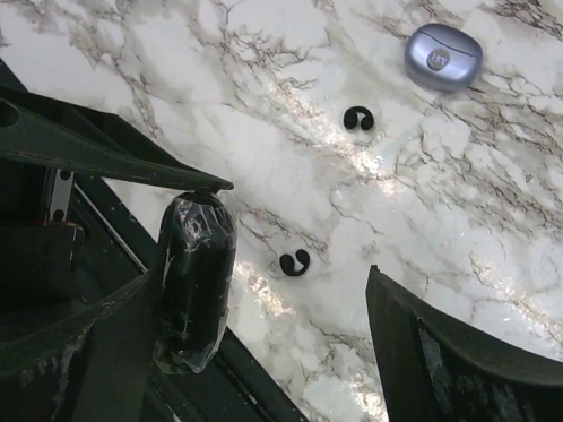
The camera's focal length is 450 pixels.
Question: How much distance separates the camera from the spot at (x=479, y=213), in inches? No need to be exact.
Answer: 14 inches.

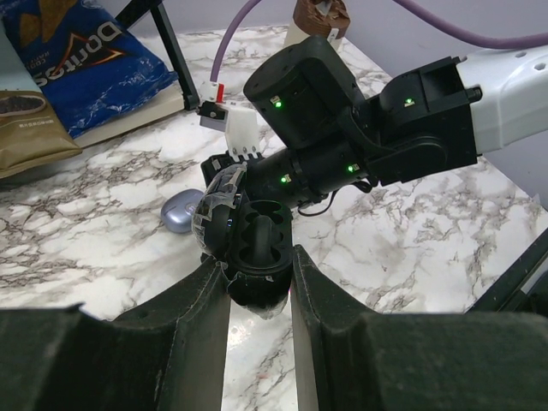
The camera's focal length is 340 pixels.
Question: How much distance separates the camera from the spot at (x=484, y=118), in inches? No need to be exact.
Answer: 9 inches.

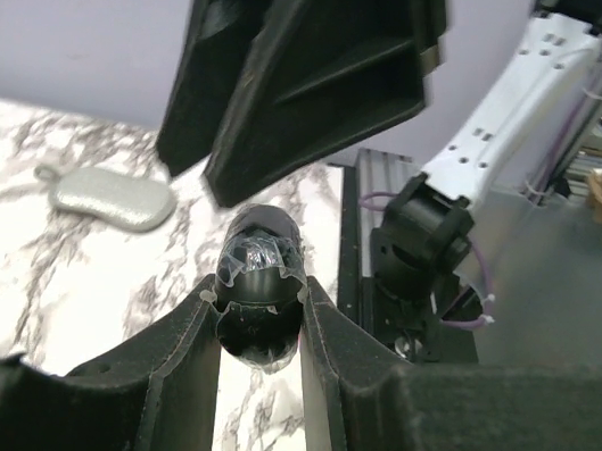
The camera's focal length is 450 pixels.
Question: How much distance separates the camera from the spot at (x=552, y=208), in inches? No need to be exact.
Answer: 29 inches.

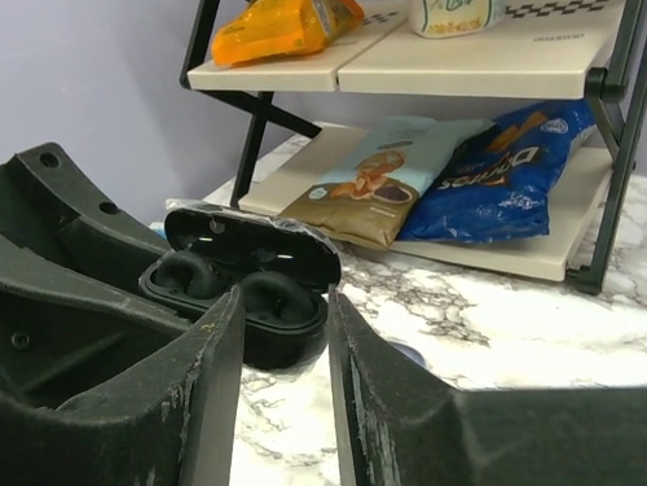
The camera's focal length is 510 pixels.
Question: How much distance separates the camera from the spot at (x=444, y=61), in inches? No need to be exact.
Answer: 19 inches.

